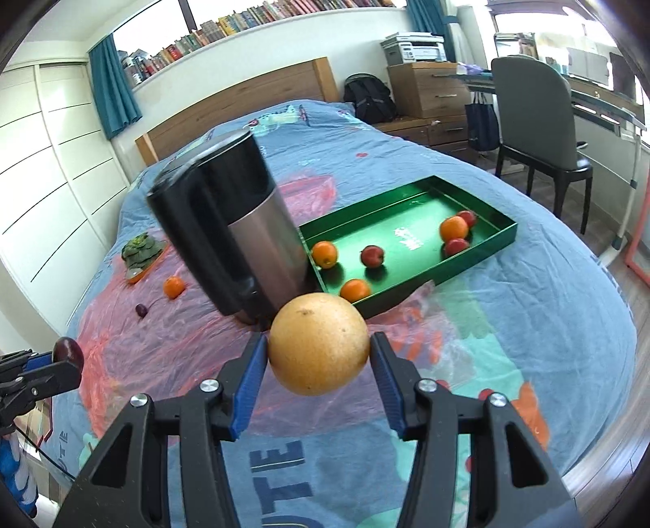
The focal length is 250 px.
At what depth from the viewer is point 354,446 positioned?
0.183m

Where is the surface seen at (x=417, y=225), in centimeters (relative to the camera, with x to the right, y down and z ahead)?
(16.5, -7.8, 38.4)

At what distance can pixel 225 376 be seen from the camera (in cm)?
8.2

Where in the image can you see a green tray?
(479, 243)

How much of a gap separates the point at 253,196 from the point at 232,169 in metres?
0.038

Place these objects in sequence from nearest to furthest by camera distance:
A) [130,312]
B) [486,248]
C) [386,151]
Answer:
[486,248] < [130,312] < [386,151]

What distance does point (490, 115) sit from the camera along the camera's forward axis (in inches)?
43.02

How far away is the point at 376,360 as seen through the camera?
101 mm

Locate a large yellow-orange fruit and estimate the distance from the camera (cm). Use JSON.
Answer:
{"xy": [319, 343], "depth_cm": 10.3}

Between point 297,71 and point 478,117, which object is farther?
point 297,71

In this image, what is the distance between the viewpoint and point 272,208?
0.891ft

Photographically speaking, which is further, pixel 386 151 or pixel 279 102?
pixel 279 102

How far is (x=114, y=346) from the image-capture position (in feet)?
1.231

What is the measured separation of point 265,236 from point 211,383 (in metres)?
0.213

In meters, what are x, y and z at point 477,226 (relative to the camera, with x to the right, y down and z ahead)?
(0.256, -0.075, 0.337)

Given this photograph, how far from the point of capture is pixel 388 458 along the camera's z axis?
16.6 centimetres

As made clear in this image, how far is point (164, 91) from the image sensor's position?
1.229 m

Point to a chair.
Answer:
(536, 134)

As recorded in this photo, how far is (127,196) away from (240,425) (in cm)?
163.9

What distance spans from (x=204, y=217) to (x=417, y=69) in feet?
5.645
